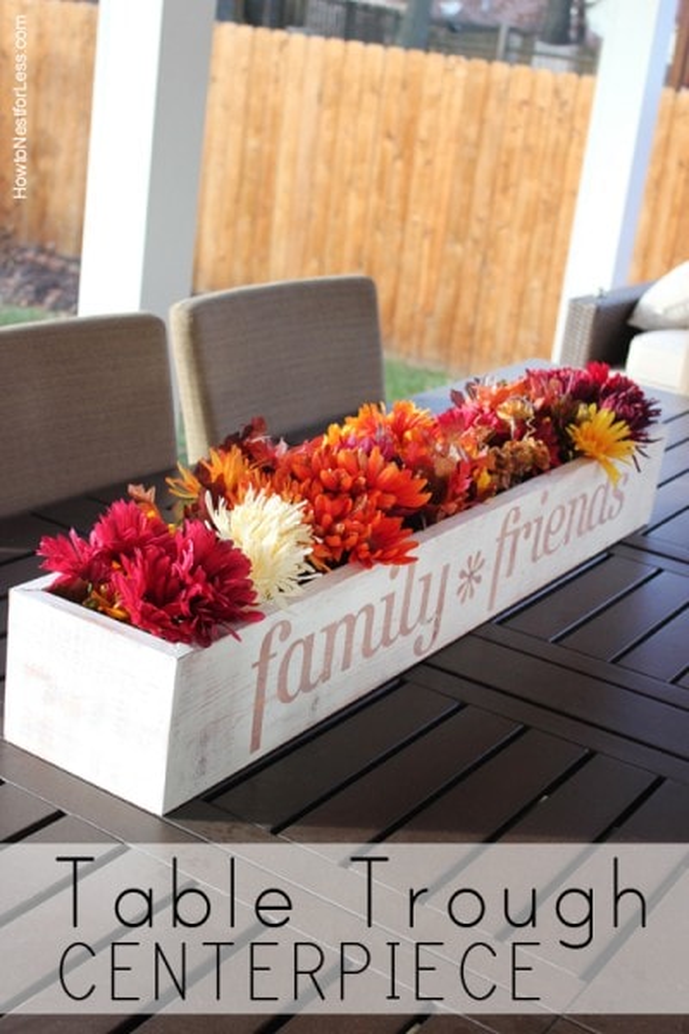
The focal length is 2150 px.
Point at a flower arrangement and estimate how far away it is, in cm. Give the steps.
Position in the image: (333, 498)
Edges: (59, 591), (643, 395)
Size in the image = √((643 − 59)² + (591 − 395)²) = 616 px
Real size ≈ 51.6 cm
Distance = focal length × real size ÷ size in the image = 2150 × 51.6 ÷ 616 = 180.1 cm
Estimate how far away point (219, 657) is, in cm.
163.5
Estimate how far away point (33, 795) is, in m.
1.636
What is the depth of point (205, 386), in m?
2.463
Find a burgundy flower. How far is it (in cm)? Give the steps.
Position in the image: (186, 586)
Edges: (112, 585), (252, 586)
Size in the image = √((252 − 112)² + (586 − 585)²) = 140 px
Real size ≈ 10.5 cm
Distance = focal length × real size ÷ size in the image = 2150 × 10.5 ÷ 140 = 161.2 cm
